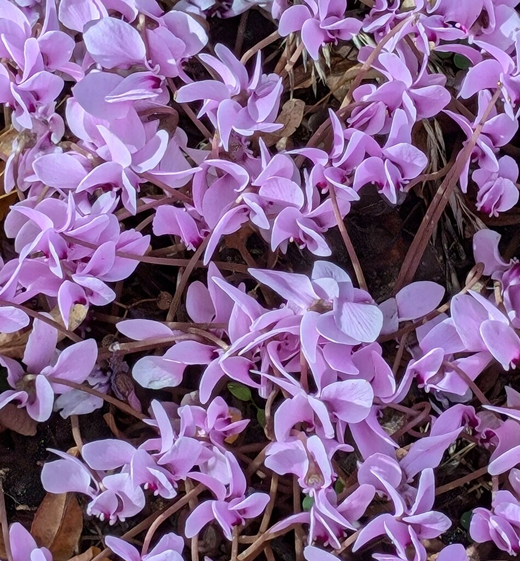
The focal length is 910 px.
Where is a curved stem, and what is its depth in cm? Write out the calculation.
Position in the image: (99, 395)
Edge pixels: (46, 376), (147, 417)
Span in pixels = √((147 - 46)² + (417 - 376)²) = 109 px
Actual span ≈ 4.1 cm
Distance from the camera = focal length · actual span / span in pixels = 910 · 4.1 / 109 = 34.2 cm
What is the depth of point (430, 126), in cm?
37.0
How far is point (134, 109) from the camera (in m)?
0.336
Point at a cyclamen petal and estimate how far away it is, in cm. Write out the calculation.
Position in the image: (114, 43)
Edge pixels: (84, 32), (145, 54)
Span in pixels = √((145 - 84)² + (54 - 32)²) = 65 px
Actual span ≈ 2.3 cm
Distance from the camera = focal length · actual span / span in pixels = 910 · 2.3 / 65 = 32.2 cm
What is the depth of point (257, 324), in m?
0.320
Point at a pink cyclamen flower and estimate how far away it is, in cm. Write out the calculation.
Position in the image: (236, 96)
Edge pixels: (193, 82), (282, 125)
Span in pixels = √((282 - 193)² + (125 - 82)²) = 99 px
Actual span ≈ 3.6 cm
Distance from the camera = focal length · actual span / span in pixels = 910 · 3.6 / 99 = 33.1 cm
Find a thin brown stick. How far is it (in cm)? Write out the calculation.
Position in the image: (439, 206)
Edge pixels: (395, 291), (497, 88)
Span in pixels = √((497 - 395)² + (291 - 88)²) = 227 px
Actual span ≈ 8.9 cm
Distance from the camera = focal length · actual span / span in pixels = 910 · 8.9 / 227 = 35.7 cm
